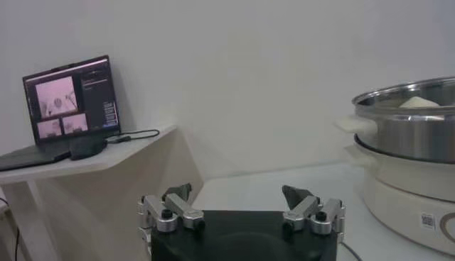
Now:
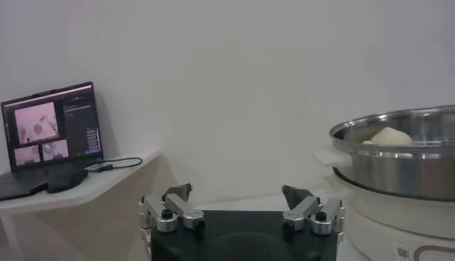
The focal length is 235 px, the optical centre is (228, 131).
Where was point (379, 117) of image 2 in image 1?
[408, 87]
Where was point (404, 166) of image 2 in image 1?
[435, 129]
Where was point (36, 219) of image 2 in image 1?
[61, 190]
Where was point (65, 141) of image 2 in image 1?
[83, 115]
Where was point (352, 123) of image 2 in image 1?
[377, 93]
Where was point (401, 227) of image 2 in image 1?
[427, 194]
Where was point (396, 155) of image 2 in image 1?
[426, 118]
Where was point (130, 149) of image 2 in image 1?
[147, 121]
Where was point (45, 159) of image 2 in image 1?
[66, 132]
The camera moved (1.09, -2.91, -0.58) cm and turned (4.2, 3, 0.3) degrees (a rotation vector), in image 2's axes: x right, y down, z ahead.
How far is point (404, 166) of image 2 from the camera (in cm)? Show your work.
Match in image 1: (435, 129)
Lens distortion: small
Without the rotation = (435, 129) rotated by (-4.2, -3, -0.3) degrees = (414, 145)
Shift in y = 145 − 166 = -21 px
Pixels from centre = 145 − 131 = 14 px
Depth = (focal length × move down − pixels from centre × move ahead) / shift = (235 × (-2.91) − 14 × (-0.58)) / (-21) = (-683.85 − (-8.12)) / (-21) = -675.73 / (-21) = 32.2 cm
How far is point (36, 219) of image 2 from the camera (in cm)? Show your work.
Match in image 1: (61, 190)
Lens distortion: small
Without the rotation = (61, 190) rotated by (-4.2, -3, -0.3) degrees = (38, 212)
Shift in y = 212 − 219 = -7 px, too small to triangulate
Depth ≈ 87.1 cm
